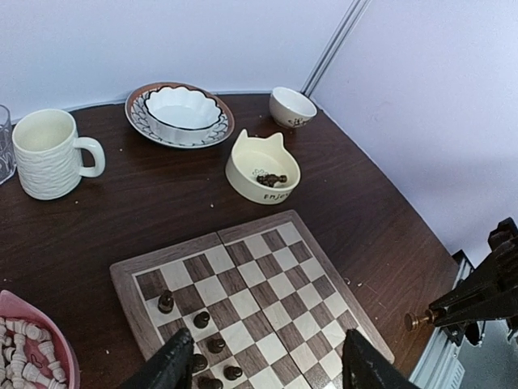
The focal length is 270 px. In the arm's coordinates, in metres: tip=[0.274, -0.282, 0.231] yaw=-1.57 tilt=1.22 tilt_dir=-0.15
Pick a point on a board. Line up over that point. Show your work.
Board: at (281, 307)
Spot straight below the gripper: (189, 382)
Gap right in the image: about 0.096 m
Gap up in the image: about 0.101 m
Image right, in the arm's axes = (cos(yaw), sin(yaw)) = (cos(-1.57), sin(-1.57)) = (0.001, -1.000)
Image up, in the arm's axes = (-sin(yaw), cos(yaw)) = (1.000, 0.001)
Move = gap right * image right + gap up * image up = 0.096 * (0.001, -1.000) + 0.101 * (1.000, 0.001) = (0.101, -0.096) m
New position = tip + move = (0.274, -0.282) + (0.101, -0.096) = (0.375, -0.378) m
Length of the move = sqrt(0.101^2 + (-0.096)^2) = 0.139 m
Lined up before moving (within 0.02 m)? 0.139 >= 0.02, so no
